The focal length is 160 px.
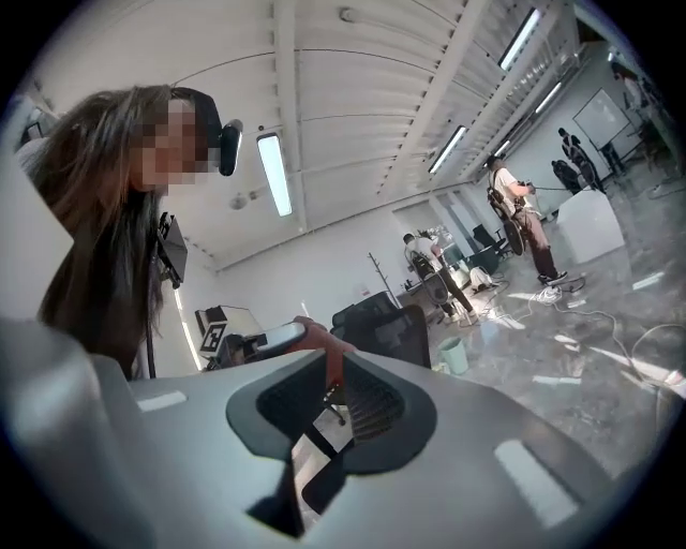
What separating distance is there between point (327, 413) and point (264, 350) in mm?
2062

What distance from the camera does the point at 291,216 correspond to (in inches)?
114.48

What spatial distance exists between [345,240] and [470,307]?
258.6 cm

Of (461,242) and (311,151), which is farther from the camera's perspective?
(461,242)

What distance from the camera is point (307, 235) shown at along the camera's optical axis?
3.366 metres

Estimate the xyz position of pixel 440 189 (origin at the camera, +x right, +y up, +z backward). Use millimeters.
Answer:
(3151, 2579, -4291)

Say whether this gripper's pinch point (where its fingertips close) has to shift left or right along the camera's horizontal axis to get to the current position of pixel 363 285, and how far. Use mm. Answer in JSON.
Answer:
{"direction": "right", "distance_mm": 487}

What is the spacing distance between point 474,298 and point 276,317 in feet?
12.209

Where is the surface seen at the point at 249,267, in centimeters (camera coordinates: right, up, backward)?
(-181.4, 8.2, -303.0)

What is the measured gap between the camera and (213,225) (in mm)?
2110

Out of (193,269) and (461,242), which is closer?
(193,269)

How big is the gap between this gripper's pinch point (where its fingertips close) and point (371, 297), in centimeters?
84.6

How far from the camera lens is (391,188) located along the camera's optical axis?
3250 mm

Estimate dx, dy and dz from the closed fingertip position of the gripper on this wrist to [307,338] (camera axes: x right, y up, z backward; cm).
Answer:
(-4.2, -5.0, -13.0)

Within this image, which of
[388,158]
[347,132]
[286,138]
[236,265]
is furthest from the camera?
[236,265]

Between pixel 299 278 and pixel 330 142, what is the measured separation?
2.331 meters

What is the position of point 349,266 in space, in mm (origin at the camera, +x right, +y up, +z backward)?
(213, 103, -3237)

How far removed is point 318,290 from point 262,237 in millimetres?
1552

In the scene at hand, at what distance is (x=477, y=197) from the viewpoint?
3.922 metres

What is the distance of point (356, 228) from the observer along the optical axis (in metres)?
3.528

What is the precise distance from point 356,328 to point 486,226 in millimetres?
5496

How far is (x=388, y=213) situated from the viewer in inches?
148.98

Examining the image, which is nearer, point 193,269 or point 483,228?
point 193,269

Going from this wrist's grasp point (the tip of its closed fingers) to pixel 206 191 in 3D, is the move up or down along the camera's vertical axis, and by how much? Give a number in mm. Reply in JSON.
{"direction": "up", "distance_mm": 1052}

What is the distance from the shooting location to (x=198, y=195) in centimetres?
154.7

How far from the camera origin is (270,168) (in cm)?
142.4

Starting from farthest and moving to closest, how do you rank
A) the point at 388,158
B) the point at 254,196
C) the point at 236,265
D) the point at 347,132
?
the point at 236,265 > the point at 388,158 > the point at 254,196 > the point at 347,132
